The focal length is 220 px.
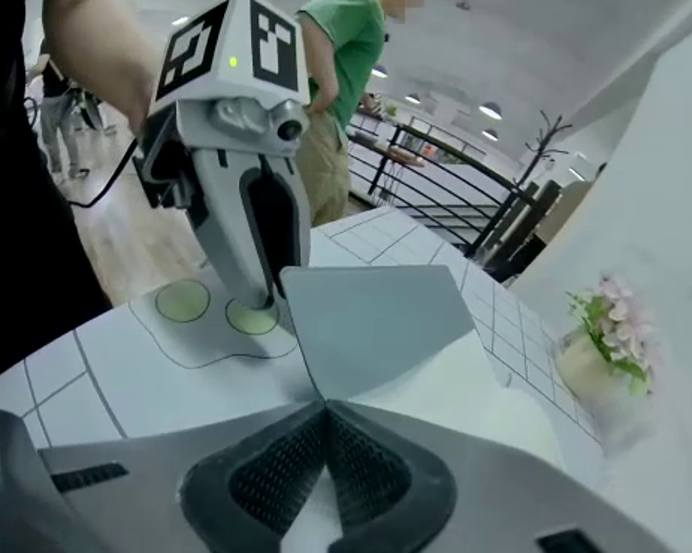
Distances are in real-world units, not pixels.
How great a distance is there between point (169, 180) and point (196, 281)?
0.100m

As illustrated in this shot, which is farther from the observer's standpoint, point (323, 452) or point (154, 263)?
point (154, 263)

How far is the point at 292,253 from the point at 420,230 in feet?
1.256

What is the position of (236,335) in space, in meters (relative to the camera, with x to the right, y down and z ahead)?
(-0.089, 0.048, 0.167)

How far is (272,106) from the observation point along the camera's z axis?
0.127 metres

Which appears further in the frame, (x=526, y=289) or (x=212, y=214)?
(x=526, y=289)

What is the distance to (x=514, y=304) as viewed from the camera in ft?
1.316

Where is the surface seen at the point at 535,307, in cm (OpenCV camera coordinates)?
(79.7, 11.4, 79.0)

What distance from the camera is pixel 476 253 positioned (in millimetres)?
2482

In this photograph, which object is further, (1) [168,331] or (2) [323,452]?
(1) [168,331]

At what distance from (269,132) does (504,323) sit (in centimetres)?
40.8

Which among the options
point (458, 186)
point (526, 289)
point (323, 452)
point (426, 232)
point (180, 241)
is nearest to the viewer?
point (323, 452)

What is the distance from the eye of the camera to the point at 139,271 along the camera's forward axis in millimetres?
971

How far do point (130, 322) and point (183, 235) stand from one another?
1.500 meters

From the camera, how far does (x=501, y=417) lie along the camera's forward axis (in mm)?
179

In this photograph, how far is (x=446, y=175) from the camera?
7.416ft

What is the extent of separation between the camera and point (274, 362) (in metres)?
0.161

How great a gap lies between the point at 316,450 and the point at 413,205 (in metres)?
2.687

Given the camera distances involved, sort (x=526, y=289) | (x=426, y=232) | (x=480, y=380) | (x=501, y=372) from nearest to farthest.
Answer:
(x=480, y=380) → (x=501, y=372) → (x=426, y=232) → (x=526, y=289)

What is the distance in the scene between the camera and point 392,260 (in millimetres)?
339

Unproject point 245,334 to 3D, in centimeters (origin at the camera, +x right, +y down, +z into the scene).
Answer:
(-8.3, 4.7, 17.1)

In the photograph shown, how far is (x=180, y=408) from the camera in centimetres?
11.0

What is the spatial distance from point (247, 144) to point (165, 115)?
53mm
